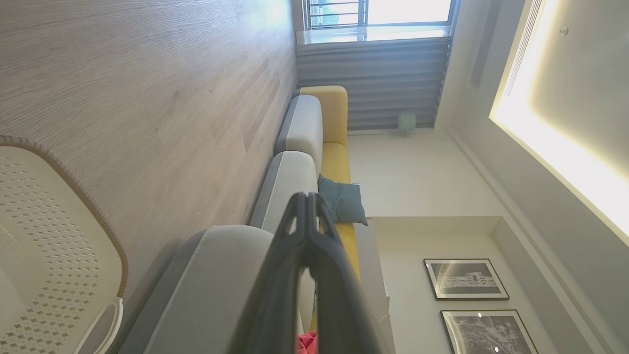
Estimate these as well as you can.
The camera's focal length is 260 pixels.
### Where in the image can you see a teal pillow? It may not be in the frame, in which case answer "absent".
(343, 200)

